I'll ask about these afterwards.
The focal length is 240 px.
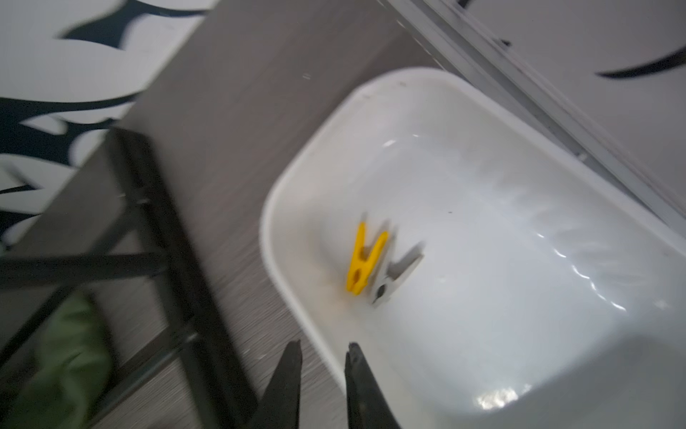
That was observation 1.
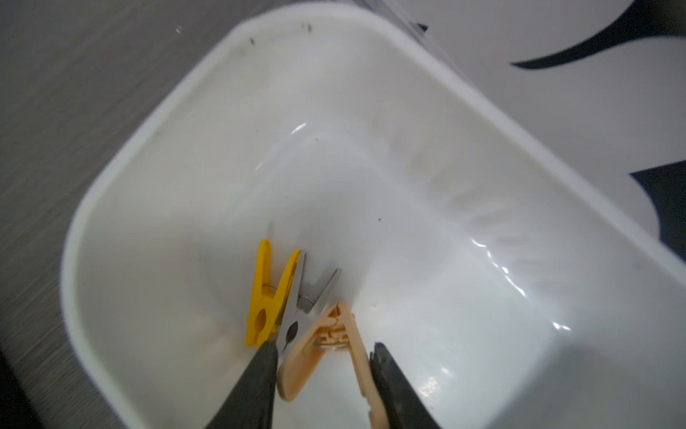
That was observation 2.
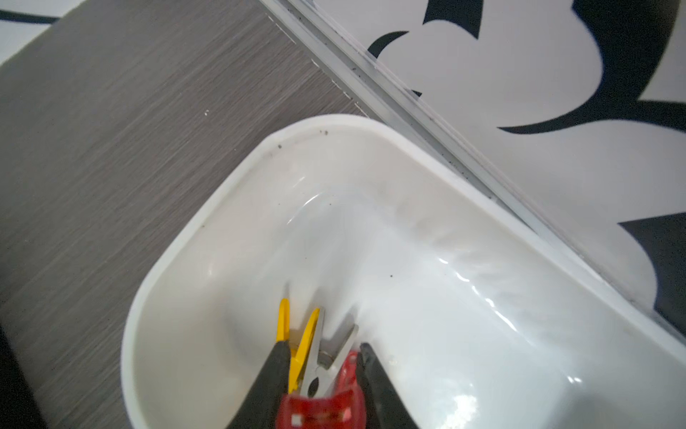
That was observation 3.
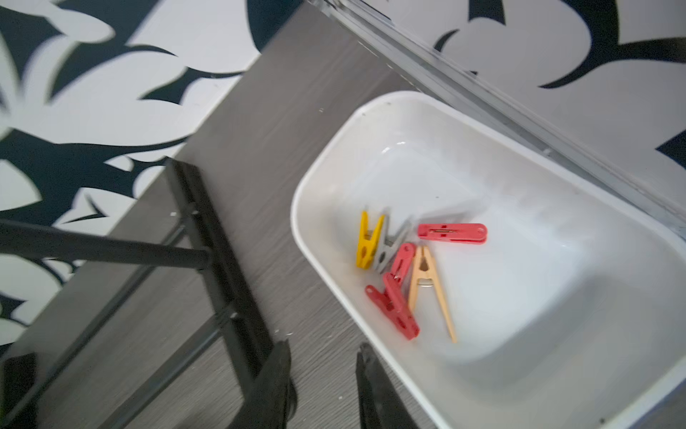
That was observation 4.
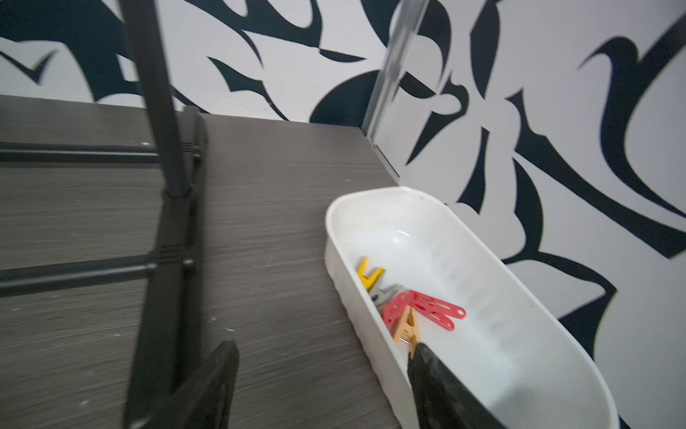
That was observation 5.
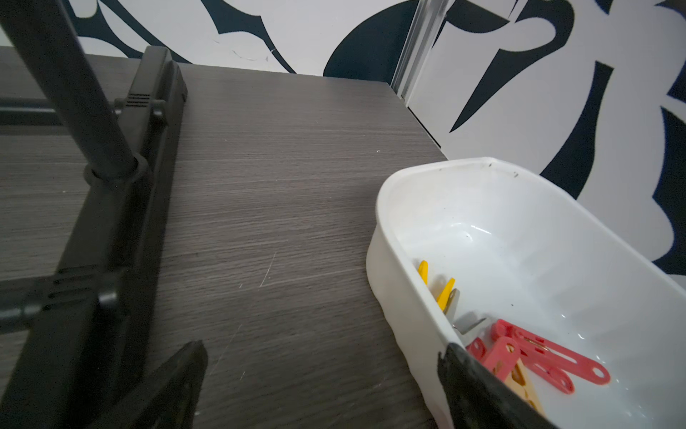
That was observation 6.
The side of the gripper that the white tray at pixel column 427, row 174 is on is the right.
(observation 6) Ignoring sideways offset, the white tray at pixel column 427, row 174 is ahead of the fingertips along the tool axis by 0.110 m.
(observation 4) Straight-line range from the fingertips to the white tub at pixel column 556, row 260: 0.204 m.
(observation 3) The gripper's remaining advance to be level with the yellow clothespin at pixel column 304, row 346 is 0.031 m.
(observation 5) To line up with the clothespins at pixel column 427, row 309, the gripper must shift right.
